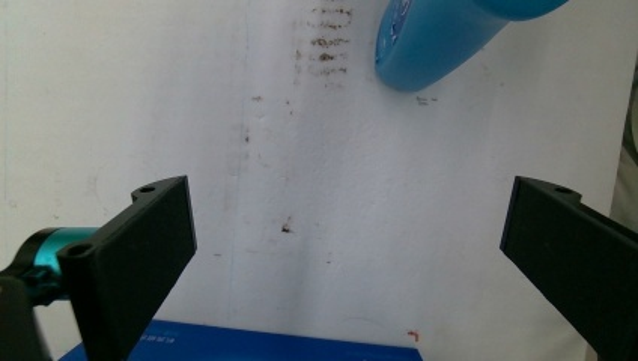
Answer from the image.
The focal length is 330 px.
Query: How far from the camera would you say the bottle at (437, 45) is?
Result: Approximately 155 mm
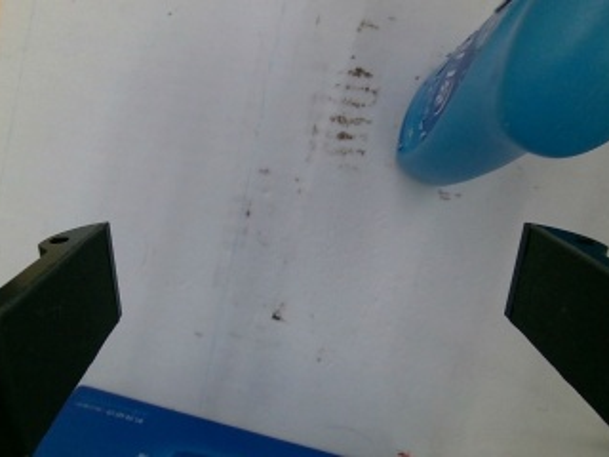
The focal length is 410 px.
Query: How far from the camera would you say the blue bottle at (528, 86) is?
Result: Approximately 139 mm
